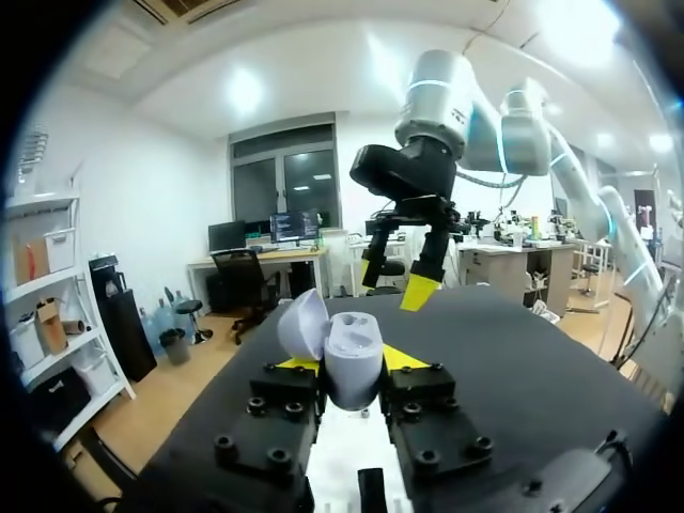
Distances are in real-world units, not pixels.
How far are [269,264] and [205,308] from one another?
1170mm

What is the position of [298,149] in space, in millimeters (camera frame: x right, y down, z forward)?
(-751, -1578, 2826)

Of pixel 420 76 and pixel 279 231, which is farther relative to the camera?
pixel 279 231

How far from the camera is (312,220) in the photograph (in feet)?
8.172

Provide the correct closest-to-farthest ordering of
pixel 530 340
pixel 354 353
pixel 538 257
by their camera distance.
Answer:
pixel 354 353
pixel 530 340
pixel 538 257

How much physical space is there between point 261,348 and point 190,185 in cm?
285.9

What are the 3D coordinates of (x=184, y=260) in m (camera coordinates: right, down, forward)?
(-2.006, -0.013, 2.148)

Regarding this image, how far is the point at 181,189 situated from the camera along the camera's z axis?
205.3 cm

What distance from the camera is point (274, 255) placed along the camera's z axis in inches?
85.21

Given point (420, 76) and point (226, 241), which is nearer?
point (420, 76)

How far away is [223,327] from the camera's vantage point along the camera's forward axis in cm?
214.3

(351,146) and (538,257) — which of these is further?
(351,146)

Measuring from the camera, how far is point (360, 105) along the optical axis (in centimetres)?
238.1

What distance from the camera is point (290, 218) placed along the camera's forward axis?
2.483 m

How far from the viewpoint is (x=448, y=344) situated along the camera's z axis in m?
0.367

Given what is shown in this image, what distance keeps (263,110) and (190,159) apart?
114.5cm

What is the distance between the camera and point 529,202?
7.723 feet

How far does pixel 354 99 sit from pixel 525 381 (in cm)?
294.8

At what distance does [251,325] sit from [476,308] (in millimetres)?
2168

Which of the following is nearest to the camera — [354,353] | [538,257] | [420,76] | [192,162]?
[354,353]

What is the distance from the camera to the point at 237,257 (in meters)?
1.736

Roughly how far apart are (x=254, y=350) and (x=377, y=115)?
10.222 feet

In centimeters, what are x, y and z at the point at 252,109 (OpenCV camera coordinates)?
(-120.1, -183.6, 207.1)
